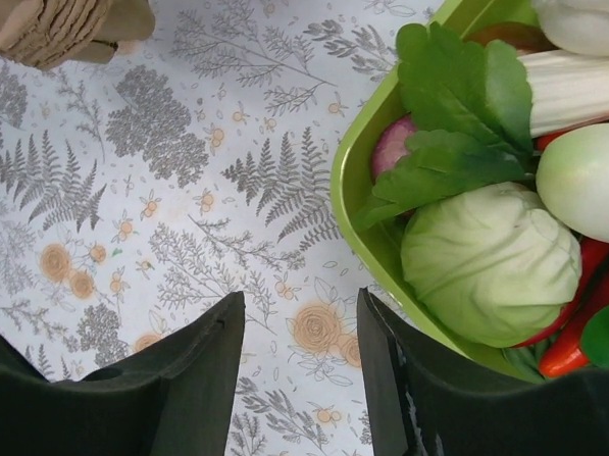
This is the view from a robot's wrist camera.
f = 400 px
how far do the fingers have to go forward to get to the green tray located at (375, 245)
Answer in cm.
About 9.1 centimeters
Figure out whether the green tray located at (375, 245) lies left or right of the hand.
Right
